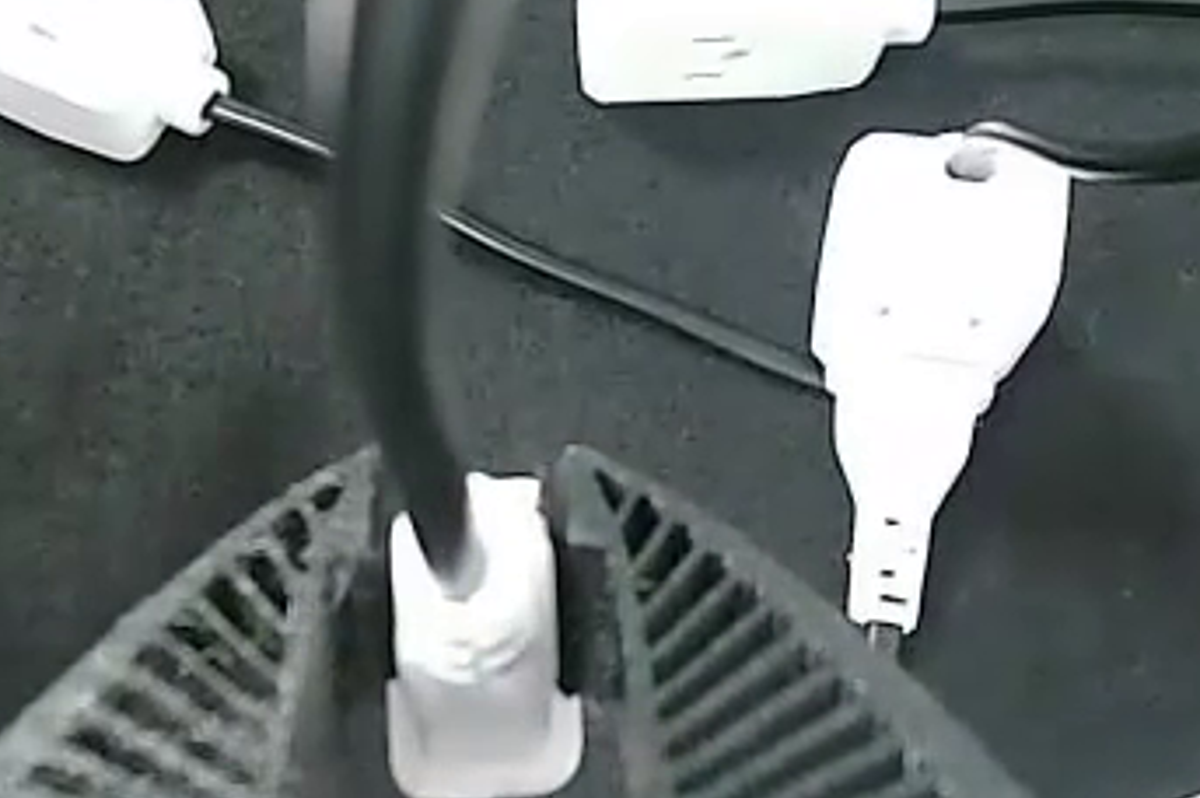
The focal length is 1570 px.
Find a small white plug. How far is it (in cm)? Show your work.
Position in the image: (481, 684)
Edges: (393, 638), (558, 638)
Size in pixels = 558 − 393 = 165 px
Physical size ≈ 1.3 cm
Distance = focal length × physical size / size in pixels = 1570 × 1.3 / 165 = 12.4 cm
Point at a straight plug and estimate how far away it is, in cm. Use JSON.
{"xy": [939, 299], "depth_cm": 20.7}
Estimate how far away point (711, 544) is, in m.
0.119
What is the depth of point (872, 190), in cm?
21.0
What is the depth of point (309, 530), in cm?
12.2
